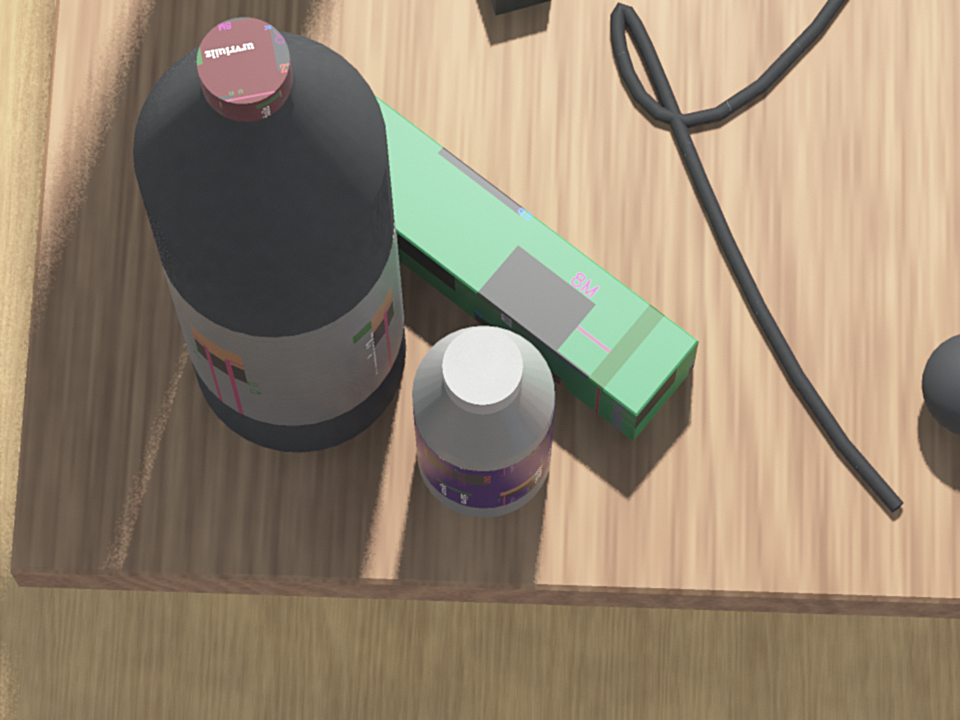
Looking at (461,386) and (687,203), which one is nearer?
(461,386)

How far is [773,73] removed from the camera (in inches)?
54.50

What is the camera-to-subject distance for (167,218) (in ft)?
3.678

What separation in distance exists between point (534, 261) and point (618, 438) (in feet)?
0.268

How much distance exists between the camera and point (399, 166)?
1339 millimetres

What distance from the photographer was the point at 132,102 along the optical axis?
4.557 ft

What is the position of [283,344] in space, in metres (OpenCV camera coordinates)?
(-0.072, -0.006, 1.203)

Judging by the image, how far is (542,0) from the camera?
55.06 inches

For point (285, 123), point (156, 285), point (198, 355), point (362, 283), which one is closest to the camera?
point (285, 123)

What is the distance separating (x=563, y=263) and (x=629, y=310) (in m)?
0.033

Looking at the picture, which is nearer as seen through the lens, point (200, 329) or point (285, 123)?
point (285, 123)

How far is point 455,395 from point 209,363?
0.102 metres

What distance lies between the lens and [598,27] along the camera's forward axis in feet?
4.586

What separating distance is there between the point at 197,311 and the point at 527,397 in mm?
134

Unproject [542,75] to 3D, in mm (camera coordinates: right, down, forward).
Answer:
(26, -120, 1391)

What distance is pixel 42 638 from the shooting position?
2.237m

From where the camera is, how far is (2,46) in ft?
7.766

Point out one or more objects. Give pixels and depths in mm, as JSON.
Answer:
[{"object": "box", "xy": [531, 283], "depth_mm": 1324}]
